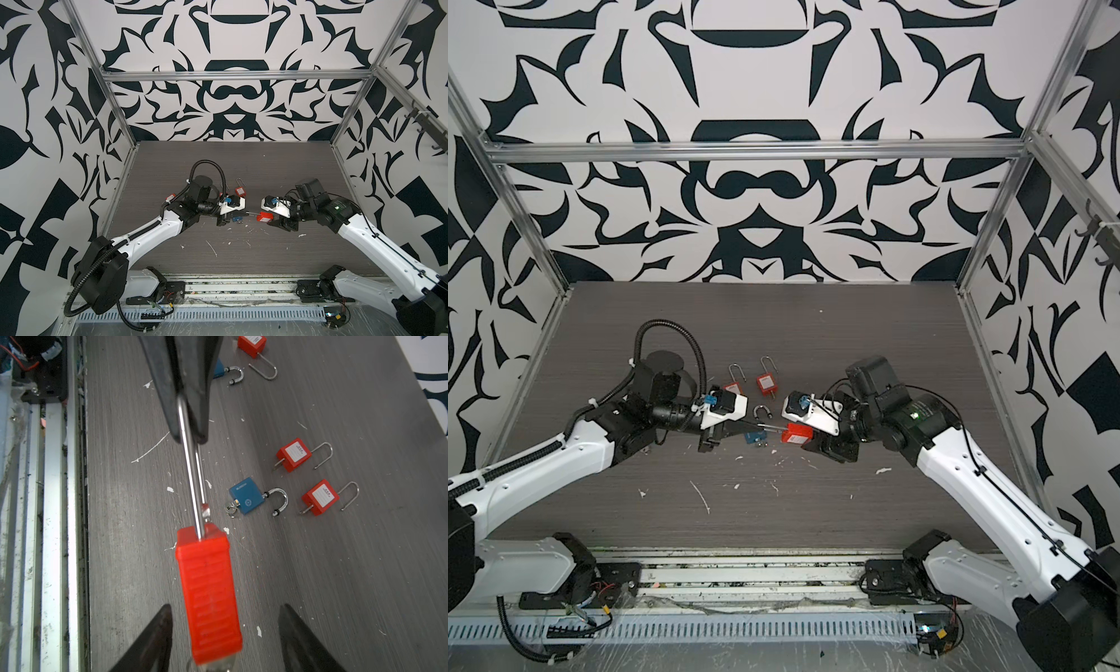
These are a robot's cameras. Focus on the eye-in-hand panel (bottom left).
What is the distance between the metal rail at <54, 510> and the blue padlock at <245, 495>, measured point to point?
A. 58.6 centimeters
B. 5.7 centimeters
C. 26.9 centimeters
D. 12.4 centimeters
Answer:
C.
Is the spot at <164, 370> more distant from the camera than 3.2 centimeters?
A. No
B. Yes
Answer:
B.
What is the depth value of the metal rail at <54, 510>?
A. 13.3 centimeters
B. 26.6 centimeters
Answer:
B.
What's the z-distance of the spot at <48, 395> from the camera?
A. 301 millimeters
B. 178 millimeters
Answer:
A.
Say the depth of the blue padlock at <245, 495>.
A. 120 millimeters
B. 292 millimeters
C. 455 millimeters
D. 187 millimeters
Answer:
B.
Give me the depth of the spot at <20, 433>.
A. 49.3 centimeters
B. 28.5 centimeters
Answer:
B.
